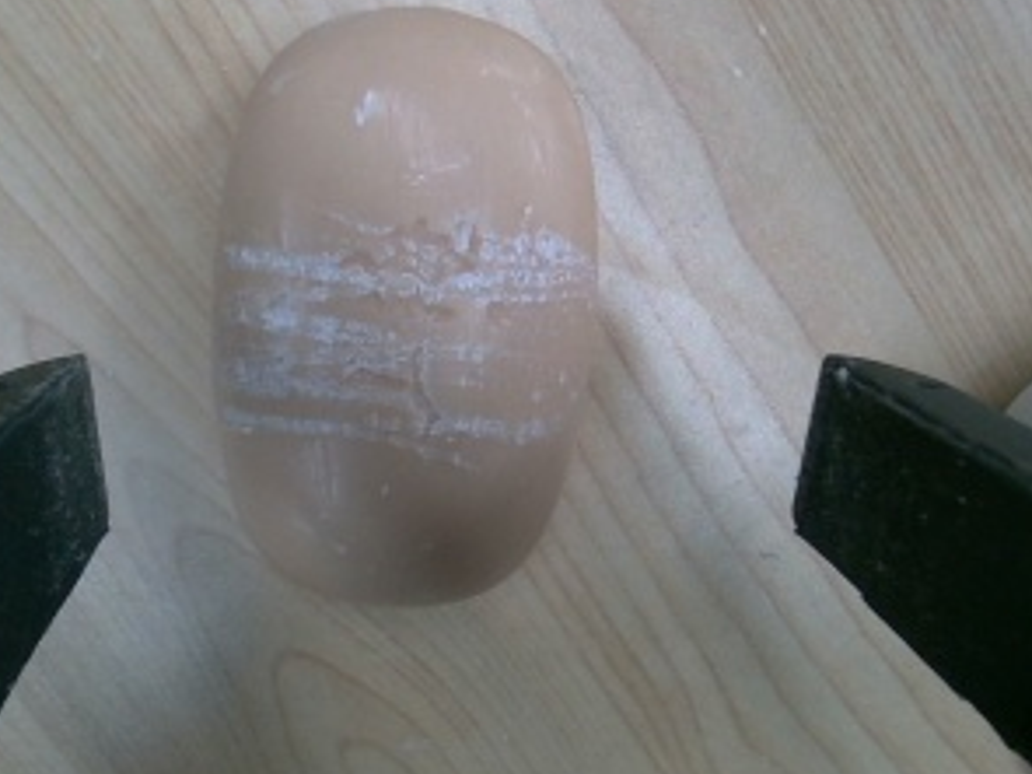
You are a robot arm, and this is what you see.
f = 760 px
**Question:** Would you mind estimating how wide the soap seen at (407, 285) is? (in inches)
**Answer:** About 2.2 in.

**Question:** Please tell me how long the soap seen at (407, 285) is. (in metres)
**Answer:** About 0.089 m.

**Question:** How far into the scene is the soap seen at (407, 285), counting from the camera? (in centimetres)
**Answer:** About 10.6 cm.

